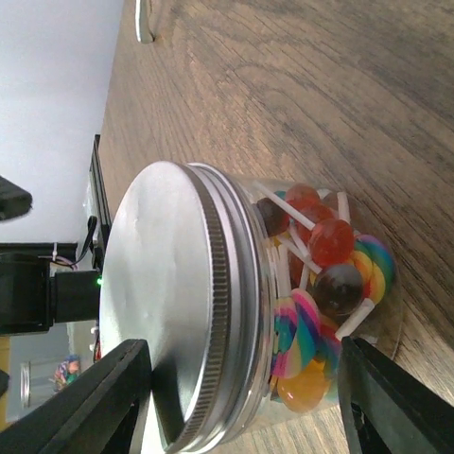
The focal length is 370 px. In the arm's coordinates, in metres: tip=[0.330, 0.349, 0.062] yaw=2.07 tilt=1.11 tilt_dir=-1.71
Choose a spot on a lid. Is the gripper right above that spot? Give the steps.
Lid: at (182, 264)
Going straight down, the gripper lands at: (244, 360)
Offset right in the picture: about 0.000 m
Offset up in the picture: about 0.024 m
Picture right, in the arm's axes = (cos(yaw), sin(yaw)) = (cos(2.07), sin(2.07)) = (-0.479, 0.878)
Picture up, in the arm's axes = (-sin(yaw), cos(yaw)) = (-0.878, -0.479)
Move = offset right * picture right + offset up * picture up = 0.000 * (-0.479, 0.878) + 0.024 * (-0.878, -0.479) = (-0.021, -0.011) m
New position = tip + move = (0.330, 0.349) + (-0.021, -0.011) = (0.309, 0.338) m
Distance to move = sqrt((-0.021)^2 + (-0.011)^2) = 0.024 m
Lined up (within 0.02 m)? 0.024 >= 0.02, so no
